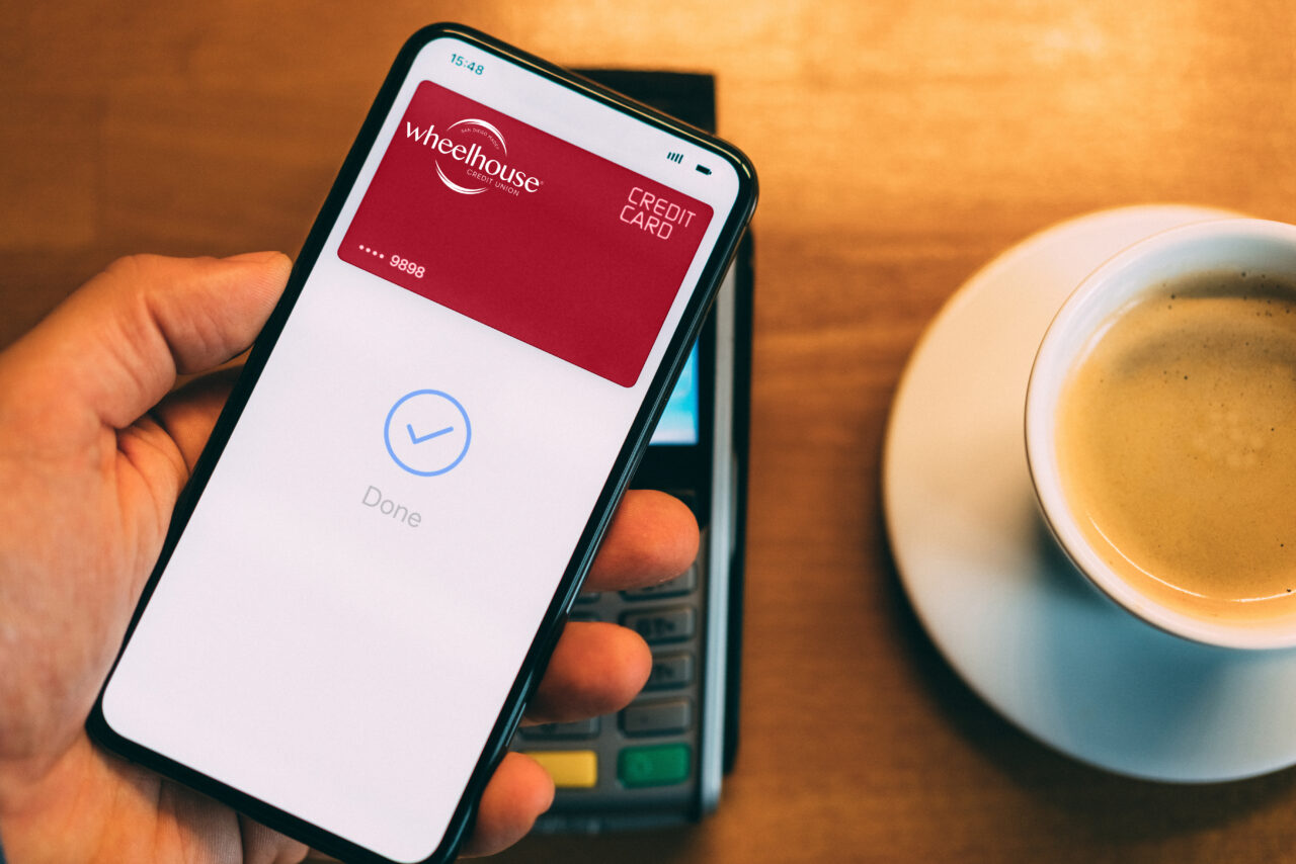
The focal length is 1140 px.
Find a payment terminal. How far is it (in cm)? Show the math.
Position in the image: (694, 604)
Opposite edges: (642, 827), (709, 81)
Apparent size = √((709 - 642)² + (827 - 81)²) = 749 px
True size ≈ 17.5 cm
Depth = focal length · true size / apparent size = 1140 · 17.5 / 749 = 26.6 cm
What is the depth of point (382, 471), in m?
0.240
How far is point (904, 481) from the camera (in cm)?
26.4
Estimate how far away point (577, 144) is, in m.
0.236
